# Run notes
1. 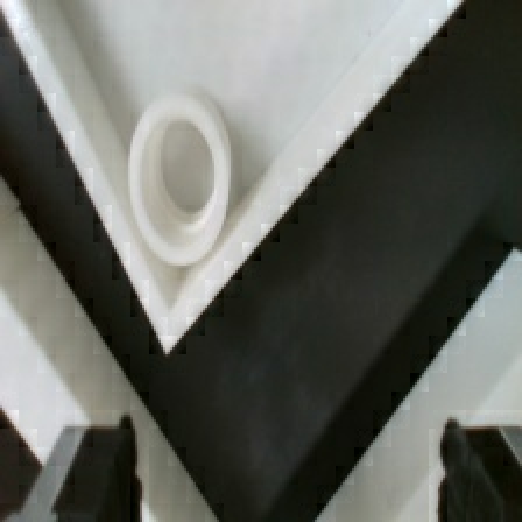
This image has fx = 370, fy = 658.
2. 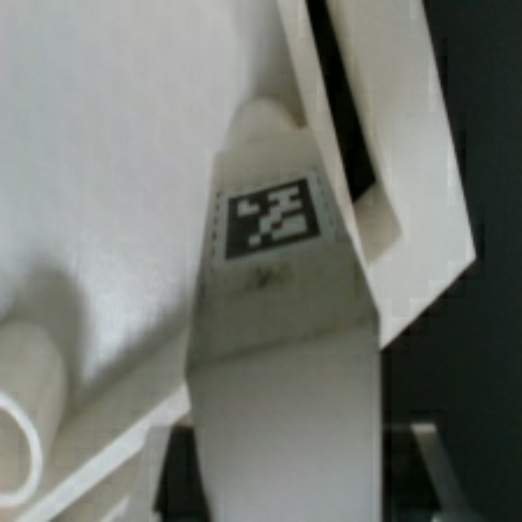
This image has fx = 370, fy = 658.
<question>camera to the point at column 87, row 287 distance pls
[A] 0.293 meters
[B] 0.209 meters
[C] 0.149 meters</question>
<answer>C</answer>
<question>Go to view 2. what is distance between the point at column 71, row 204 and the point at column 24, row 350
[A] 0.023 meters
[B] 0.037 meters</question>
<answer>B</answer>
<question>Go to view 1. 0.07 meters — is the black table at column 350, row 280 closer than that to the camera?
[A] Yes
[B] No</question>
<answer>B</answer>
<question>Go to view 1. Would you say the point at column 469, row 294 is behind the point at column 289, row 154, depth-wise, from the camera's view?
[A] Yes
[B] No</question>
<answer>A</answer>
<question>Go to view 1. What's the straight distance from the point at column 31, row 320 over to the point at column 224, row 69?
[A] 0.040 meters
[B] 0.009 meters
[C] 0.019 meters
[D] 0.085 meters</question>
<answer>D</answer>
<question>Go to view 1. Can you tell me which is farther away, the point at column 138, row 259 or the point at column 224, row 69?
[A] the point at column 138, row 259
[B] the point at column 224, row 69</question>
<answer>B</answer>
